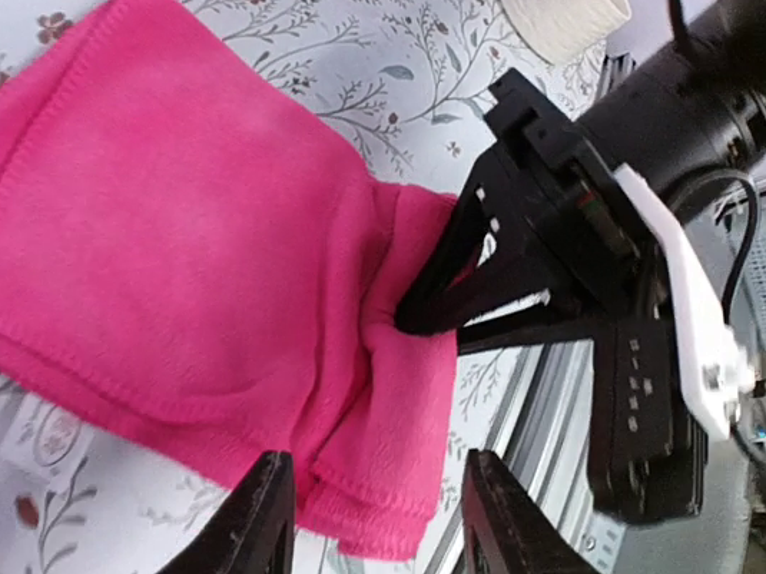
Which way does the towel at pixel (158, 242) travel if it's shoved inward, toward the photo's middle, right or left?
Right
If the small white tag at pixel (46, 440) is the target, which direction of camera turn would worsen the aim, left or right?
Right
